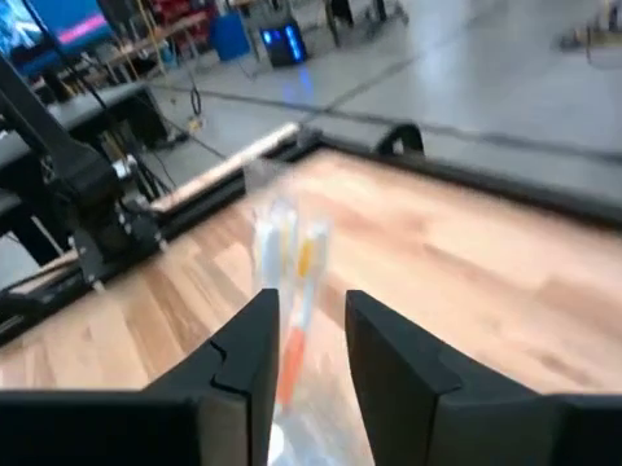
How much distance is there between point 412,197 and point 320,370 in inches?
10.24

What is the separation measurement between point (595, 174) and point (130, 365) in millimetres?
1992

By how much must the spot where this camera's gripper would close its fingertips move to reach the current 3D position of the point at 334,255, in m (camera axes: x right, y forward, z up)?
(0.025, 0.371, -0.007)

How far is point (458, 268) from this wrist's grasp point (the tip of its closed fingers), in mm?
329

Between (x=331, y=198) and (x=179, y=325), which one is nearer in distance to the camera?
(x=179, y=325)

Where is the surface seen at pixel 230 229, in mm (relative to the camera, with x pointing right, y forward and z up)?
(-118, 602, 5)

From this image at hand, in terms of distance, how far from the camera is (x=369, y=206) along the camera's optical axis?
54.1cm

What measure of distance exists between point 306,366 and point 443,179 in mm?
298

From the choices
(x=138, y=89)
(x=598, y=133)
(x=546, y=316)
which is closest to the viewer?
(x=546, y=316)

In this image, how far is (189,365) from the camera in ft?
0.213

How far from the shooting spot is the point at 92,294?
575 mm

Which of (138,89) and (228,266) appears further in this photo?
(138,89)

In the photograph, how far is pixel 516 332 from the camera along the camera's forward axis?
1.103 ft

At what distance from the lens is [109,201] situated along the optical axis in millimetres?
568

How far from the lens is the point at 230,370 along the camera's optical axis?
64 millimetres

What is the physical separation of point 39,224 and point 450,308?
1.038 metres

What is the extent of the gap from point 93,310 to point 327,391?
36.4 cm

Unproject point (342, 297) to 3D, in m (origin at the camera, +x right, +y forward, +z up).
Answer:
(0.030, 0.423, -0.064)

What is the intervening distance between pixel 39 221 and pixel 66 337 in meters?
0.568

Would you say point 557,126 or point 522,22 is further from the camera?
point 522,22

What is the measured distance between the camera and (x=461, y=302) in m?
0.375

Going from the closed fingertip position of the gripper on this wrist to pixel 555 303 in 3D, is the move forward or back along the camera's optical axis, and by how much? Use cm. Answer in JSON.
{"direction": "forward", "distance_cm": 23.8}

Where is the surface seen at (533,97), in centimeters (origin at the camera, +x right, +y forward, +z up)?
(126.9, 253.1, 77.9)

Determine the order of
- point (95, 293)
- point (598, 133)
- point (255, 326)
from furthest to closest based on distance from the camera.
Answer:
point (598, 133) → point (95, 293) → point (255, 326)

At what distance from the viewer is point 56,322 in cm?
54.4

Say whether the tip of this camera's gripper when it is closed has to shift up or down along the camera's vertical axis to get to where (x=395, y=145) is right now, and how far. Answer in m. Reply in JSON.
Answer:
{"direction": "up", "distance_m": 0.146}

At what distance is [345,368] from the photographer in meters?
0.354
